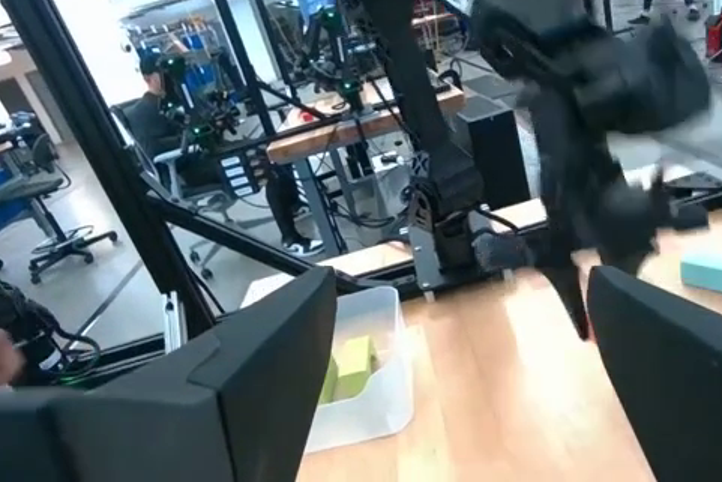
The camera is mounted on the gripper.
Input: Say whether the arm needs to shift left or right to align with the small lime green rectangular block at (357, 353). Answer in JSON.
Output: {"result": "left"}
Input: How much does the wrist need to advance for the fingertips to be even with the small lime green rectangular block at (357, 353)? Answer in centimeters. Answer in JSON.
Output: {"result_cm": 33.2}
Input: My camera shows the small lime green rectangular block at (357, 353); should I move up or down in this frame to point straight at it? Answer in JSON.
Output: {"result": "down"}
